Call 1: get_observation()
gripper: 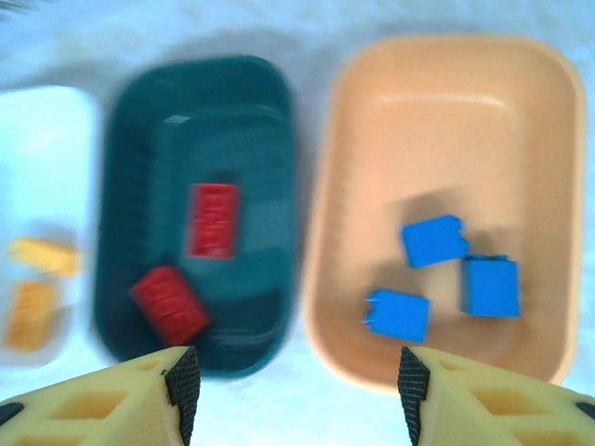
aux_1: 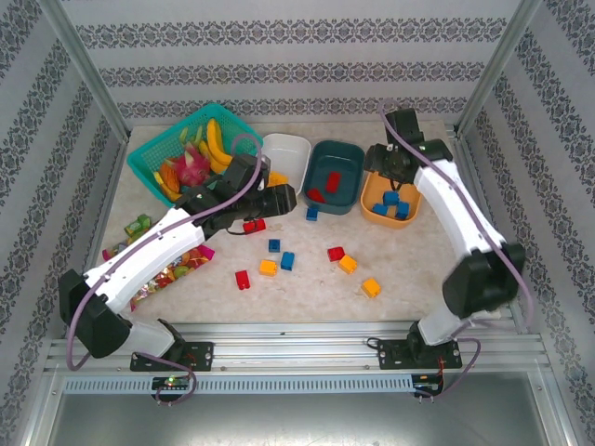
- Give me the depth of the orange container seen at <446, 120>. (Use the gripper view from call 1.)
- 306 mm
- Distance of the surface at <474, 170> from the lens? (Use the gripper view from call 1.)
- 296 mm
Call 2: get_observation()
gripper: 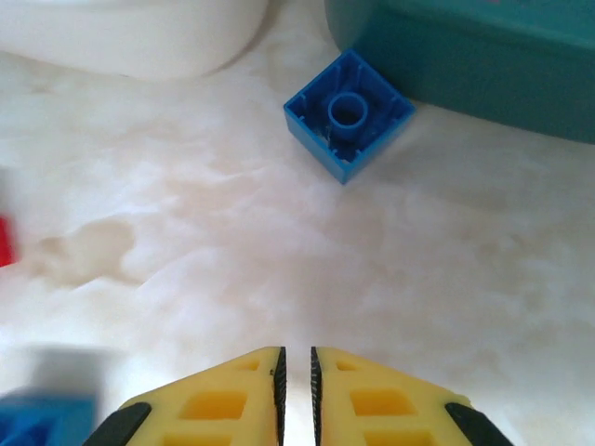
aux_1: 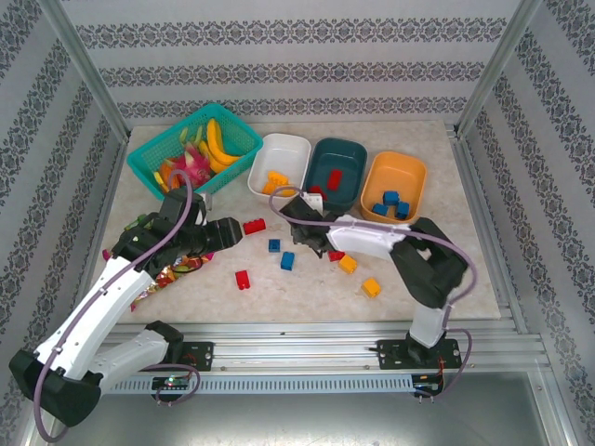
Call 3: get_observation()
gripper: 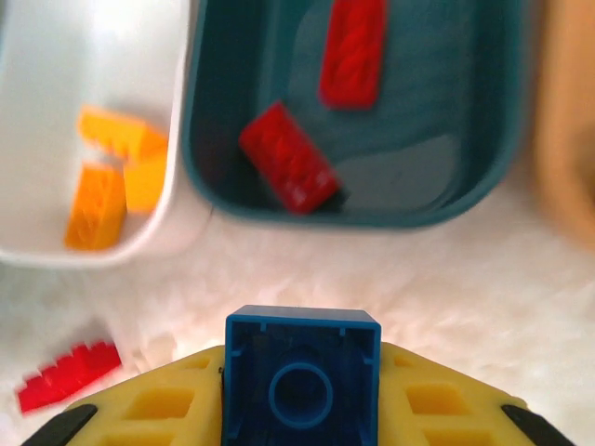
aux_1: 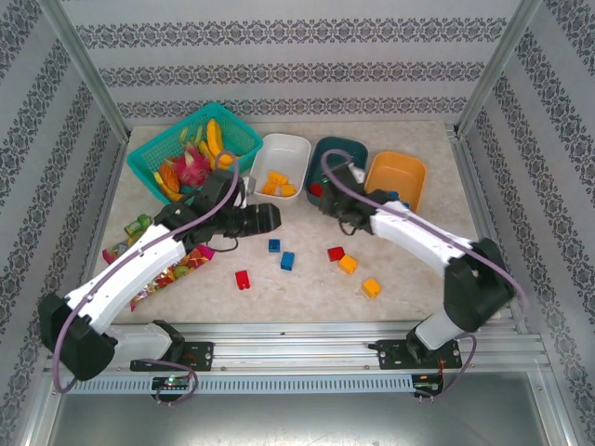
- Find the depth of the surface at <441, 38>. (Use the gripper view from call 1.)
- 256 mm
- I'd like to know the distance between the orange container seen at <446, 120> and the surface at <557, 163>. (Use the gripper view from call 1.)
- 94 mm
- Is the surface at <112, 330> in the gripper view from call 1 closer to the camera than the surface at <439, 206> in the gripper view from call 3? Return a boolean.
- false
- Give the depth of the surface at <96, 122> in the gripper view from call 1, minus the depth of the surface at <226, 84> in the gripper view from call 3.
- 96 mm
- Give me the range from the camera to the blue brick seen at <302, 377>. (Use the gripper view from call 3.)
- 80 mm
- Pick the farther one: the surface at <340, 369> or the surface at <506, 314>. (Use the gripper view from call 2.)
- the surface at <506, 314>
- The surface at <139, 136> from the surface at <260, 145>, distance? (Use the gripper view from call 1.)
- 113 mm
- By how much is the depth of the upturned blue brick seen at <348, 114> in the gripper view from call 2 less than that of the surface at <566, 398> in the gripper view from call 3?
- 51 mm
